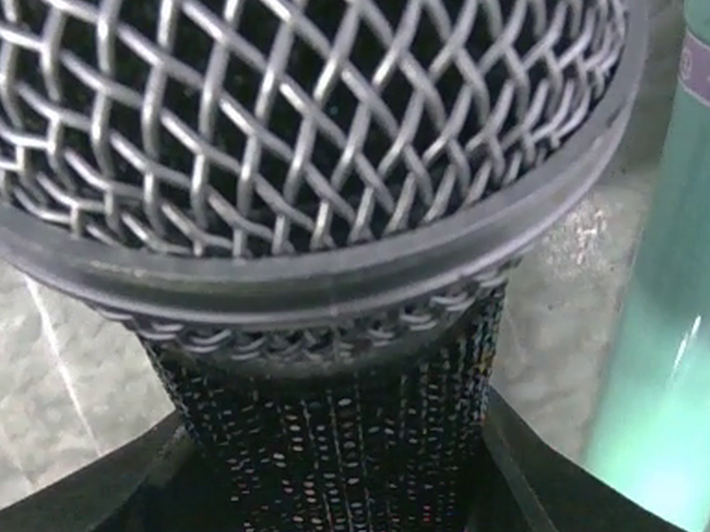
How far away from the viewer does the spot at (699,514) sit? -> Approx. 6.9 in
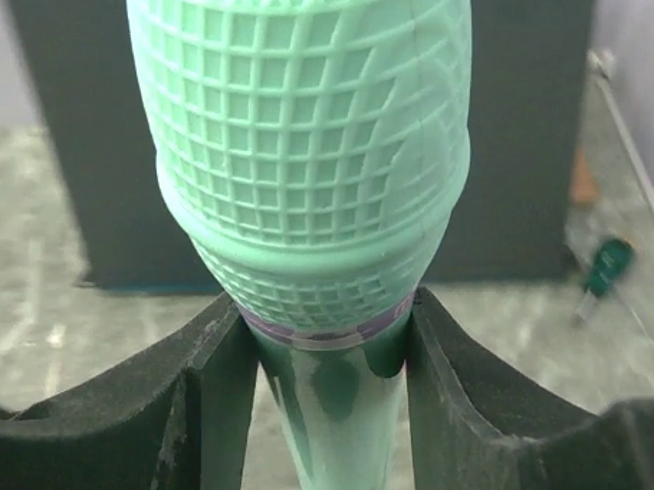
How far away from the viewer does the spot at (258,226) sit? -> Approx. 3.2 in
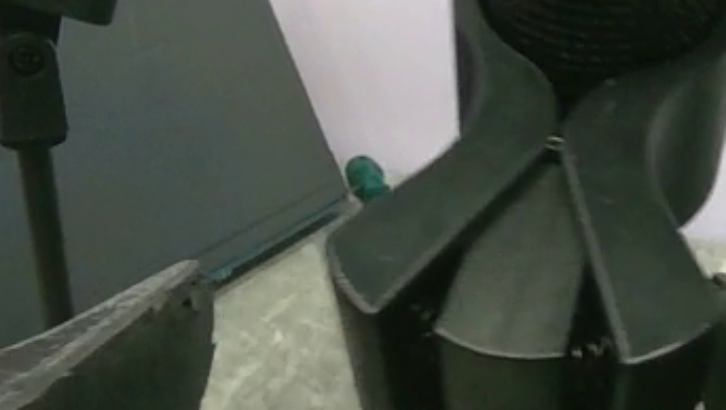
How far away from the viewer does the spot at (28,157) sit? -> Approx. 12.9 in
